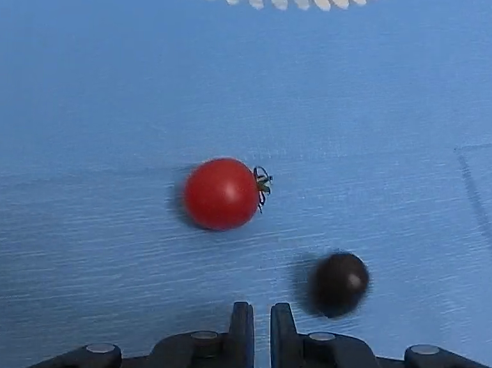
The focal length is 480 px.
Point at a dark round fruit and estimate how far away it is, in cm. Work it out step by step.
Position in the image: (338, 284)
Edges: (325, 316), (351, 253)
Size in pixels = √((351 − 325)² + (316 − 253)²) = 68 px
Physical size ≈ 2.8 cm
Distance = focal length × physical size ÷ size in pixels = 480 × 2.8 ÷ 68 = 19.8 cm
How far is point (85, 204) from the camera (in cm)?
20.2
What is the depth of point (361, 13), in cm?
29.3
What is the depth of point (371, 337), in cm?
19.5
